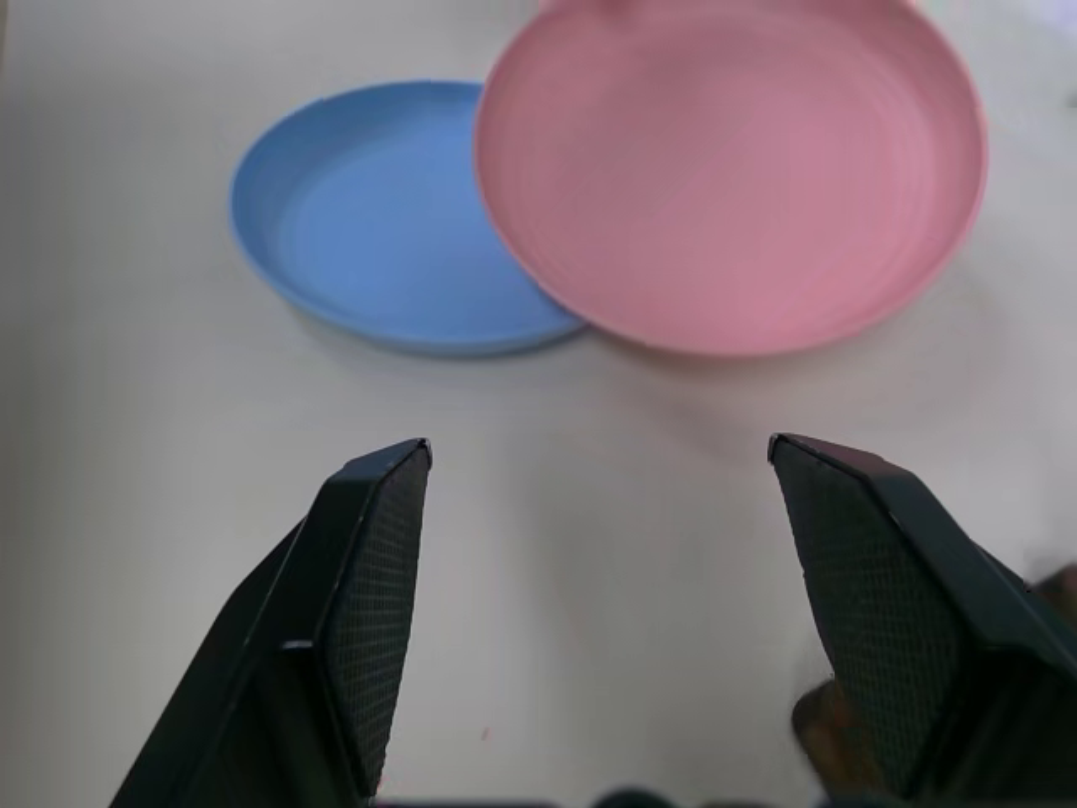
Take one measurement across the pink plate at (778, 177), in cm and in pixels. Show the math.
Actual size ≈ 19.2 cm
Endpoints: (480, 177), (985, 177)
Size in the image = 985 - 480 = 505 px
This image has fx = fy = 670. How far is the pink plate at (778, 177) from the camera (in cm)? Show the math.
Depth = focal length * actual size / size in the image = 670 * 19.2 / 505 = 25.5 cm
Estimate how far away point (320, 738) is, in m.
0.07
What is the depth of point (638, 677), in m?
0.19
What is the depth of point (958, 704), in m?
0.06
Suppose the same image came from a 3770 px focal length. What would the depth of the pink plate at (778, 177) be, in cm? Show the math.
Depth = focal length * actual size / size in the image = 3770 * 19.2 / 505 = 143.3 cm
